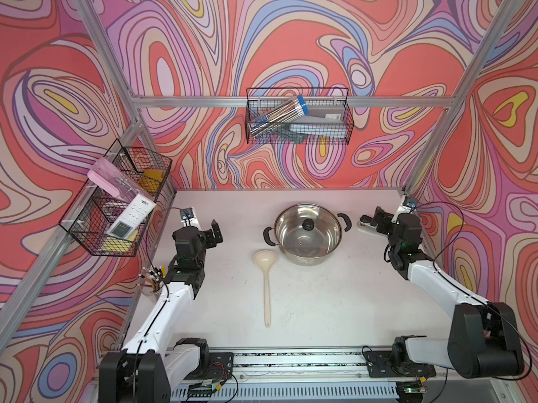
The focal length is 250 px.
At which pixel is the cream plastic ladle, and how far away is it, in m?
(267, 259), 0.946 m
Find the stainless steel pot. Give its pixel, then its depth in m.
(304, 234), 1.059 m
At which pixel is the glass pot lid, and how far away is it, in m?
(306, 230), 0.915 m
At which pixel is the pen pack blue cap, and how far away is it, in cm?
(296, 107), 79.4 cm
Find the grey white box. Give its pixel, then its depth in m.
(321, 121), 0.896 m
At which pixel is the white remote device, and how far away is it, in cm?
(139, 208), 69.5 cm
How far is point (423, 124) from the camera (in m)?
1.002
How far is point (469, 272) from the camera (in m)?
0.873
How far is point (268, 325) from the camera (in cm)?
82.0
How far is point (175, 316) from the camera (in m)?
0.512
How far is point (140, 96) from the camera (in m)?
0.889
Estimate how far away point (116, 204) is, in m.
0.703
